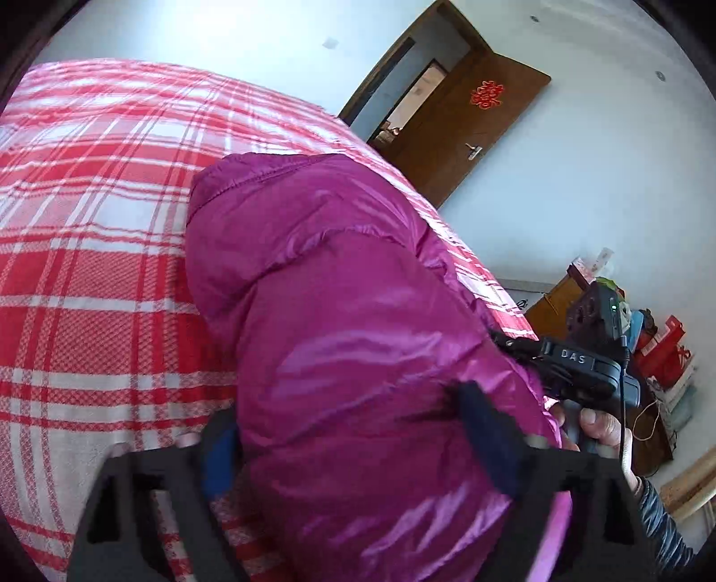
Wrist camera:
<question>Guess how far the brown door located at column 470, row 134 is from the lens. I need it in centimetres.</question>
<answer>About 198.7 centimetres</answer>
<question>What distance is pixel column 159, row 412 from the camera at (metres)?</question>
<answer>About 0.082 metres</answer>
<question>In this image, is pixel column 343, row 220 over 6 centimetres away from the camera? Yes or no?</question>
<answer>Yes</answer>
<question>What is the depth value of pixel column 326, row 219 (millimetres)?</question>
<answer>About 121 millimetres</answer>
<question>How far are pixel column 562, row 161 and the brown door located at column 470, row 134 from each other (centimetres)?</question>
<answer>About 88.6 centimetres</answer>
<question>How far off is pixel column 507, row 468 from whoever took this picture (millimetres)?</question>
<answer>About 64 millimetres</answer>
